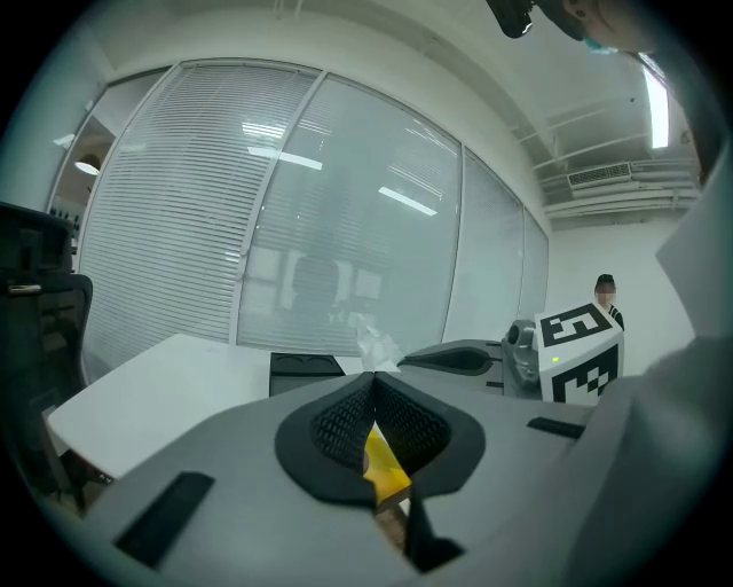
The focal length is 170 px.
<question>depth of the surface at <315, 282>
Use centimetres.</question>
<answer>68.8 cm</answer>
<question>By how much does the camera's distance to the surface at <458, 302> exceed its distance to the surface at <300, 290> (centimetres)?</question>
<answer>35.0 cm</answer>
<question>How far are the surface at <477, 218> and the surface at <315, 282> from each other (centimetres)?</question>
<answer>116.7 cm</answer>
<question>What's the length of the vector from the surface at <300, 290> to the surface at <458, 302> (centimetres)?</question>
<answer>91.6 cm</answer>
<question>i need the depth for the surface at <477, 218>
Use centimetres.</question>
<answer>106.3 cm</answer>
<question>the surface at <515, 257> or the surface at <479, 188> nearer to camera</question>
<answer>the surface at <479, 188></answer>
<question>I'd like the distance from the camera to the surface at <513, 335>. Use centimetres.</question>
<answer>12.4 cm</answer>
